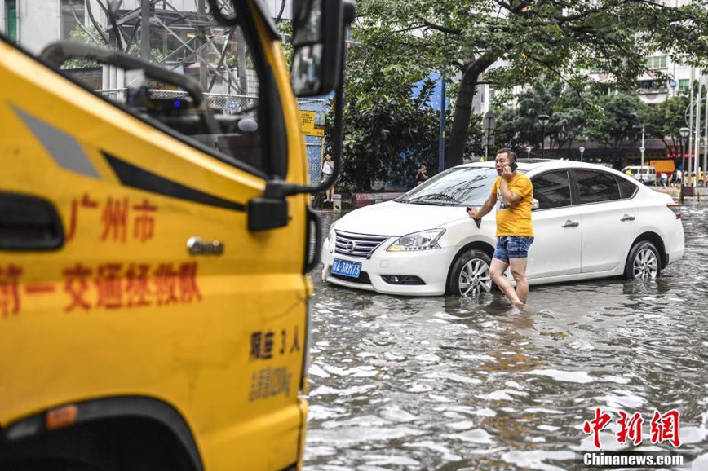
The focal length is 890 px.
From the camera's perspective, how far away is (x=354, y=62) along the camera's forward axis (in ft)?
66.0

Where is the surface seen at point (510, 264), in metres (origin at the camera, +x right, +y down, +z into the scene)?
(1.52, 0.28, 8.65)

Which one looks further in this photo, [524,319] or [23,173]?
[524,319]

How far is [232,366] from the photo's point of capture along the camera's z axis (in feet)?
9.29

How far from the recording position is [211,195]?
8.97ft

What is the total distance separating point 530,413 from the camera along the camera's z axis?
5.38 m

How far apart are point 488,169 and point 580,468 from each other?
20.8 feet

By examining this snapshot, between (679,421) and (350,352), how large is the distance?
8.43ft

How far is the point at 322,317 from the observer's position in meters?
8.34

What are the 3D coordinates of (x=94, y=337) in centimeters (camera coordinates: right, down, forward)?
(-68, 27, 231)

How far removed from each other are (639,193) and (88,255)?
987 centimetres

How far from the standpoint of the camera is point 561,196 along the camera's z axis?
10324 mm

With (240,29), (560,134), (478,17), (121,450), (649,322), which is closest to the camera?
(121,450)

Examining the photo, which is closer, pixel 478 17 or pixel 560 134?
pixel 478 17

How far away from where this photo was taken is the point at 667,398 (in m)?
5.71

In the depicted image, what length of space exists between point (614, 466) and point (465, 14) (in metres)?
15.7

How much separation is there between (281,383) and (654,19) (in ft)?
62.6

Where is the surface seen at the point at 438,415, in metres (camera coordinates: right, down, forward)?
(0.50, 1.07, 5.28)

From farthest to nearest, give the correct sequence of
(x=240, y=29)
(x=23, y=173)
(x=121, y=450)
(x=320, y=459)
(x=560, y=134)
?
(x=560, y=134)
(x=320, y=459)
(x=240, y=29)
(x=121, y=450)
(x=23, y=173)

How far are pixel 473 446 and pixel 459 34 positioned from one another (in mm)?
15422

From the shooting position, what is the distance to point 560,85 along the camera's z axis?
78.3ft

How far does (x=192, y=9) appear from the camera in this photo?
3.33m
